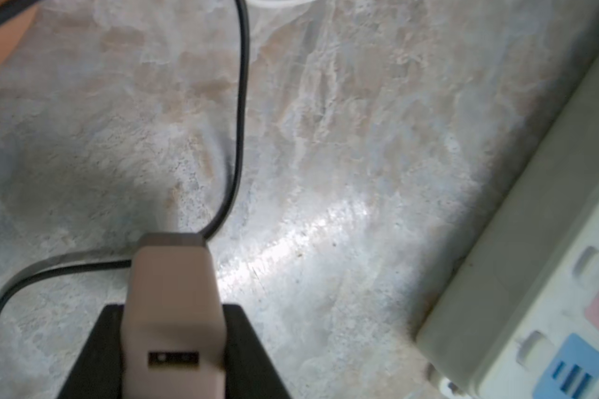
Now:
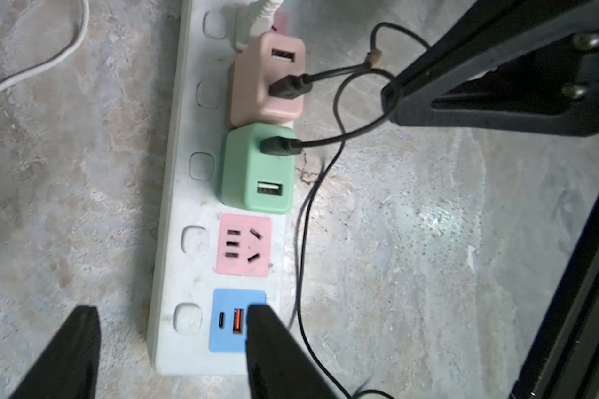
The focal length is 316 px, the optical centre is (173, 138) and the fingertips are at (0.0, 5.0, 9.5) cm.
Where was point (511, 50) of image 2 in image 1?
out of view
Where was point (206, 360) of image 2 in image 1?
out of view
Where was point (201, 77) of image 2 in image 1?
out of view
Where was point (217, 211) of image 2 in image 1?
out of view
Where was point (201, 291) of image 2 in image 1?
[560, 328]
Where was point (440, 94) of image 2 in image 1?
out of view
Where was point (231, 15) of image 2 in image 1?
out of view
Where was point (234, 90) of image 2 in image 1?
out of view
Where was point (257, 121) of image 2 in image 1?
out of view
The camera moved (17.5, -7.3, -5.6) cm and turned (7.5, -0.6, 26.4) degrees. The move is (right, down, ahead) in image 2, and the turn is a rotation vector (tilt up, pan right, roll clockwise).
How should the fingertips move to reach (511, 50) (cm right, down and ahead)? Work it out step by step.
Match in image 1: out of view, so can't triangulate
Estimated depth ≈ 12.7 cm
Right of the camera = (x - centre x) * depth / focal length = (511 - 173) * 12.7 / 316 = 13.6 cm
Down from the camera = (y - centre y) * depth / focal length = (50 - 138) * 12.7 / 316 = -3.5 cm
Offset = (right, down, depth) - fingertips = (13.6, -3.5, 12.7) - (0.0, 5.0, 9.5) = (13.6, -8.5, 3.2) cm
Between the fingers? no
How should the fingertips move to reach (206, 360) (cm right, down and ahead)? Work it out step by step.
Match in image 1: out of view, so can't triangulate
Estimated depth ≈ 18.3 cm
Right of the camera ≈ 1.9 cm
Down from the camera ≈ 12.1 cm
Offset = (right, down, depth) - fingertips = (1.9, 12.1, 18.3) - (0.0, 5.0, 9.5) = (1.9, 7.1, 8.8) cm
Between the fingers? no
